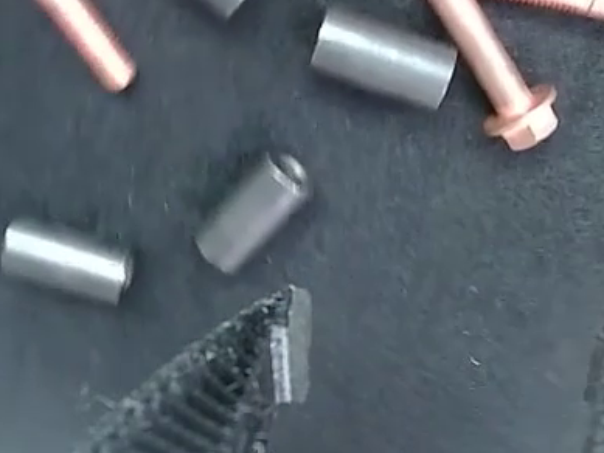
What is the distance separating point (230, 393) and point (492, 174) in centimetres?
12.4

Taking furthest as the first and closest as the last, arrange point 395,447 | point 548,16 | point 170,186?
point 395,447, point 170,186, point 548,16

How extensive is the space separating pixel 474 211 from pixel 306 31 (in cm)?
7.2

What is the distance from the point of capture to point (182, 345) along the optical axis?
0.789 feet

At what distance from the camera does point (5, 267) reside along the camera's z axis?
0.728 ft

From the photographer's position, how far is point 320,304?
0.228 metres

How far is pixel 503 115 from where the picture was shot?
0.184 meters

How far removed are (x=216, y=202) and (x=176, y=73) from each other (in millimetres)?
40

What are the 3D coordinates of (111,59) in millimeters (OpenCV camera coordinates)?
(-51, -45, 191)

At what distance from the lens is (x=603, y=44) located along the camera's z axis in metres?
0.184

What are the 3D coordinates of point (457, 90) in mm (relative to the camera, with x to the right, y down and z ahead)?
(43, -38, 193)

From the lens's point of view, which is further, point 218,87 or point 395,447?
point 395,447

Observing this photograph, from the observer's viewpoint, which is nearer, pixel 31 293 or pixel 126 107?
pixel 126 107

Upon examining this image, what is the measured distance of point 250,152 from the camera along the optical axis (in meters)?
0.208

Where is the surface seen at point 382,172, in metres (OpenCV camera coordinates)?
(0.024, -0.016, 0.206)

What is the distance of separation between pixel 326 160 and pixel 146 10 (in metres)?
0.065

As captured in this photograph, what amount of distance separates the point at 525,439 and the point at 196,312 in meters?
0.121

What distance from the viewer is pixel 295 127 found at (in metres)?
0.203

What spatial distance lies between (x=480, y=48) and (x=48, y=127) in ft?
0.413

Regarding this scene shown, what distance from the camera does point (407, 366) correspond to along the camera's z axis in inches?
9.27

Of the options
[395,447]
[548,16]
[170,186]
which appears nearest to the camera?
[548,16]

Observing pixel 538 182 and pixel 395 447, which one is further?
pixel 395 447

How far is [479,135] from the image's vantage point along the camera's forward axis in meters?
0.198
